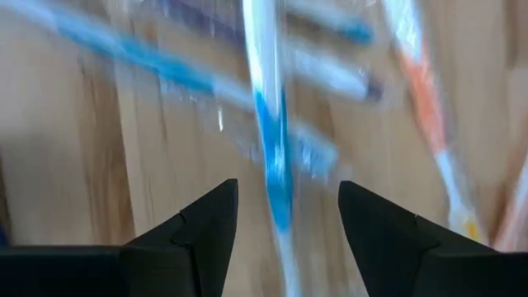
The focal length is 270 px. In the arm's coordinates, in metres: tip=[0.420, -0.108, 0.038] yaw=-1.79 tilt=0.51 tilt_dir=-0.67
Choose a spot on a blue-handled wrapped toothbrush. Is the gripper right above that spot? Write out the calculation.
Blue-handled wrapped toothbrush: pixel (270, 157)
Spot straight below the gripper: (280, 195)
Offset right in the picture ≈ -0.007 m
Offset up in the picture ≈ 0.017 m
Picture right, in the arm's axes = (cos(yaw), sin(yaw)) = (cos(-1.79), sin(-1.79)) = (-0.217, -0.976)
Picture up, in the arm's axes = (-sin(yaw), cos(yaw)) = (0.976, -0.217)
Move = offset right * picture right + offset up * picture up = -0.007 * (-0.217, -0.976) + 0.017 * (0.976, -0.217) = (0.018, 0.003) m
Goal = tip + move = (0.420, -0.108) + (0.018, 0.003) = (0.438, -0.105) m
Distance to move = sqrt(0.018^2 + 0.003^2) = 0.018 m
Lined up (within 0.02 m)? 0.018 < 0.02, so yes
